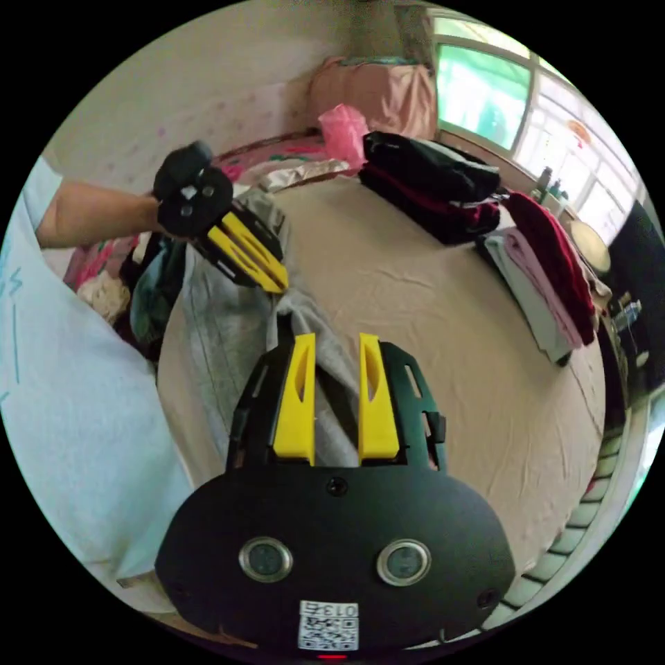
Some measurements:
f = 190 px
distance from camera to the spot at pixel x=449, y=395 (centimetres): 28.0
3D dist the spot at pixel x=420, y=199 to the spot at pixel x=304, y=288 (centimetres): 40.4
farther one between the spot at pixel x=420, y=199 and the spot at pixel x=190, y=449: spot at pixel x=420, y=199
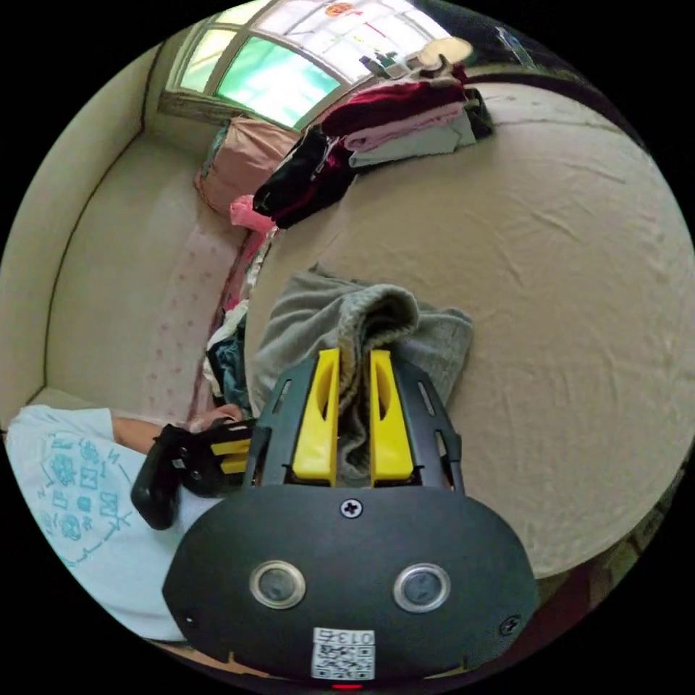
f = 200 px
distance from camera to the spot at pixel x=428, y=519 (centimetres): 4.1
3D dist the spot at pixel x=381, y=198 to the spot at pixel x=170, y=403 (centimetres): 312.3
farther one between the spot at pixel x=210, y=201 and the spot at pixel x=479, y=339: spot at pixel x=210, y=201
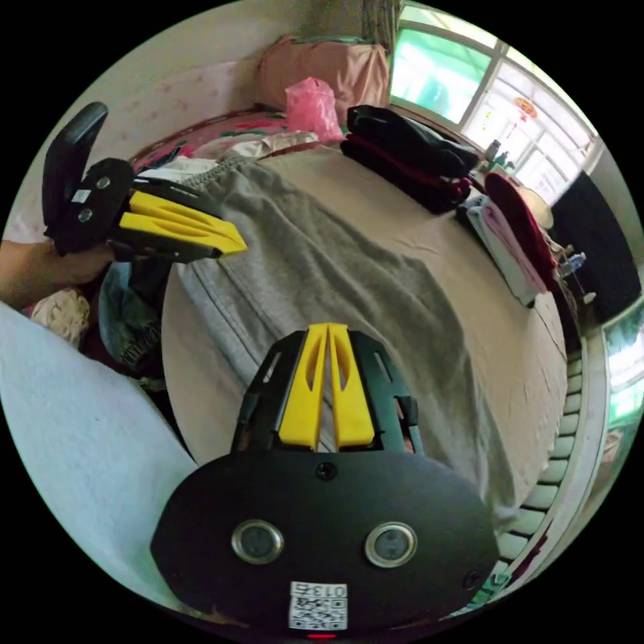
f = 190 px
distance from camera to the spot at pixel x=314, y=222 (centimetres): 31.8
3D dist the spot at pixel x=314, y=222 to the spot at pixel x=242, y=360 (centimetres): 26.9
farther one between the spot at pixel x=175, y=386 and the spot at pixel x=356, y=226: spot at pixel x=356, y=226
